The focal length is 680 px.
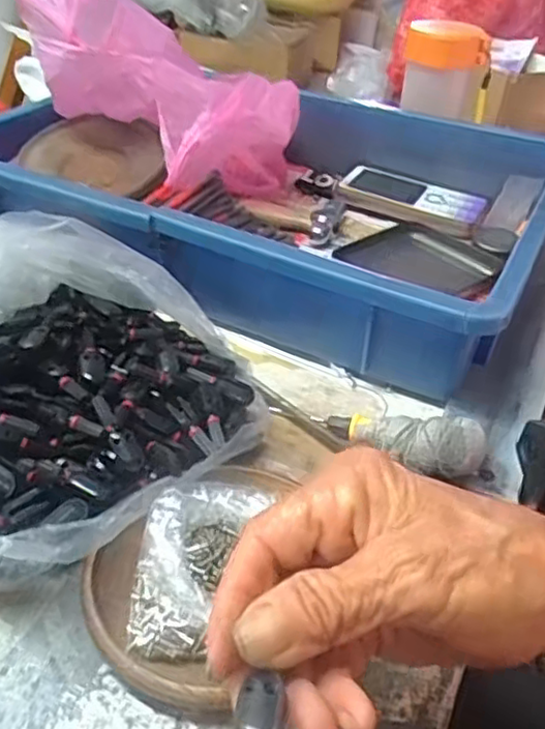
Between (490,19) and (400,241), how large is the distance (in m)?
0.417

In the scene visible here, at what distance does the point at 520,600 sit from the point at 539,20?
3.019ft

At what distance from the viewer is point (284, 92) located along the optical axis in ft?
1.684

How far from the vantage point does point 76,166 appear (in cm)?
51.0

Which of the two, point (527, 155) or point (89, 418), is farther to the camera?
point (527, 155)

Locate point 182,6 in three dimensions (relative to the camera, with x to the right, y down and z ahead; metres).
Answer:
(-0.101, -0.403, 0.765)

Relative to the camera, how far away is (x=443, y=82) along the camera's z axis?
0.622 metres

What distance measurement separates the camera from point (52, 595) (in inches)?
11.69

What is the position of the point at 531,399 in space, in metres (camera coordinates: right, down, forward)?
(0.153, 0.021, 0.400)

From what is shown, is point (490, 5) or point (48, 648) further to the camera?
point (490, 5)

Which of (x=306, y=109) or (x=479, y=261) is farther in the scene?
(x=306, y=109)

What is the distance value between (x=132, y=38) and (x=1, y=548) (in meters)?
0.399

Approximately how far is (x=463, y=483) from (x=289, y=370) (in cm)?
13.0

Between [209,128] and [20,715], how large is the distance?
354 mm

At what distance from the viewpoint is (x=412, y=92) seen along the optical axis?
638 millimetres

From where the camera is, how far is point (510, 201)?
0.511 metres

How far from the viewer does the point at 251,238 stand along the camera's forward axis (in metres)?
0.394

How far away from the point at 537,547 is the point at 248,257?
244mm

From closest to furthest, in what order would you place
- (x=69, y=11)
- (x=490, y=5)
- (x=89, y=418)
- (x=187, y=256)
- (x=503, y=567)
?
(x=503, y=567), (x=89, y=418), (x=187, y=256), (x=69, y=11), (x=490, y=5)

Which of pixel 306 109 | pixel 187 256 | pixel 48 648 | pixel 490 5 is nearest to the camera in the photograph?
pixel 48 648

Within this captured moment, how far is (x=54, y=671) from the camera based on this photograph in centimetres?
27.0

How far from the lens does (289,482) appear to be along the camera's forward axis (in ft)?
1.083

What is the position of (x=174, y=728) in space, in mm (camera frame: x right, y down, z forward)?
(-37, 136, 253)
